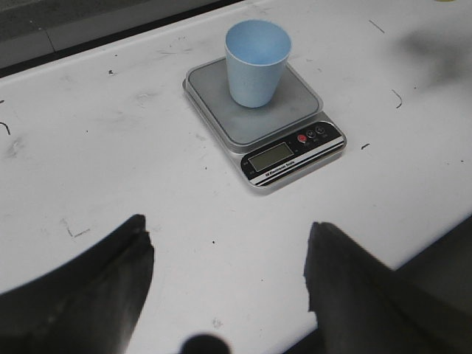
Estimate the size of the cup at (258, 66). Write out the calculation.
Physical span ~ 9.9 cm
Endpoints: (258, 20), (258, 106)
Apparent span = 106 - 20 = 86 px
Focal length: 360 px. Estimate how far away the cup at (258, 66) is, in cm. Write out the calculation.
Depth = focal length * physical span / apparent span = 360 * 9.9 / 86 = 41.4 cm
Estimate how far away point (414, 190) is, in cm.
45.0
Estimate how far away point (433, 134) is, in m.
0.501
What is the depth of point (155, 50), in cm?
56.4
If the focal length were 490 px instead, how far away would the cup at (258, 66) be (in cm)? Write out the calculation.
Depth = focal length * physical span / apparent span = 490 * 9.9 / 86 = 56.4 cm
